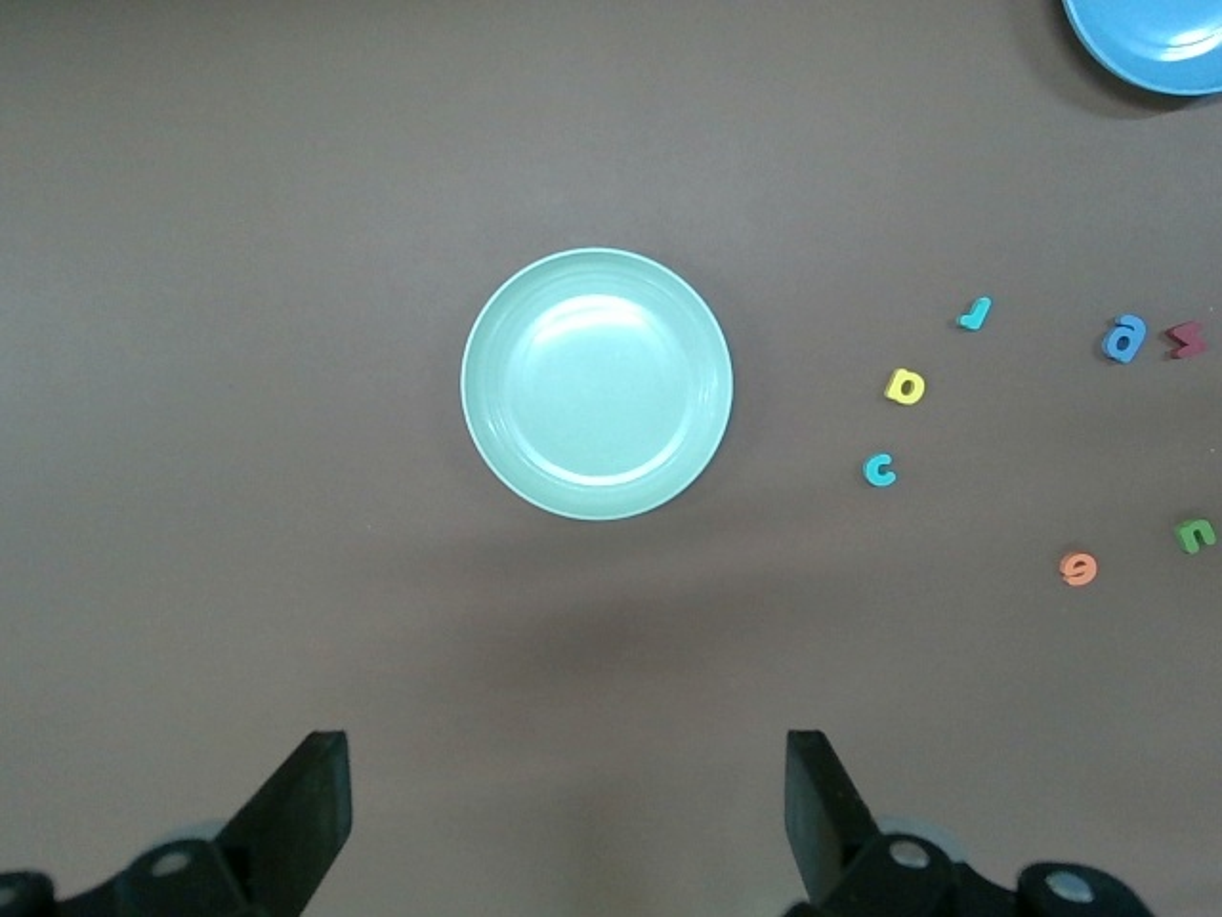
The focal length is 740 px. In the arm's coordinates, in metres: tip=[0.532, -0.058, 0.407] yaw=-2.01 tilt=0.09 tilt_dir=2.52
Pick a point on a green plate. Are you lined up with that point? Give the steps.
Green plate: at (596, 362)
Spot straight below the gripper: (612, 452)
Offset right in the image ≈ -0.010 m
Offset up in the image ≈ 0.068 m
Image right, in the arm's axes = (cos(yaw), sin(yaw)) = (cos(-2.01), sin(-2.01)) = (-0.425, -0.905)
Image up, in the arm's axes = (-sin(yaw), cos(yaw)) = (0.905, -0.425)
Move = offset right × image right + offset up × image up = -0.010 × (-0.425, -0.905) + 0.068 × (0.905, -0.425) = (0.066, -0.020) m
New position = tip + move = (0.532, -0.058) + (0.066, -0.020) = (0.598, -0.078) m
Length of the move = √(0.066² + (-0.020)²) = 0.069 m
Lined up (within 0.02 m)? 0.069 ≥ 0.02, so no
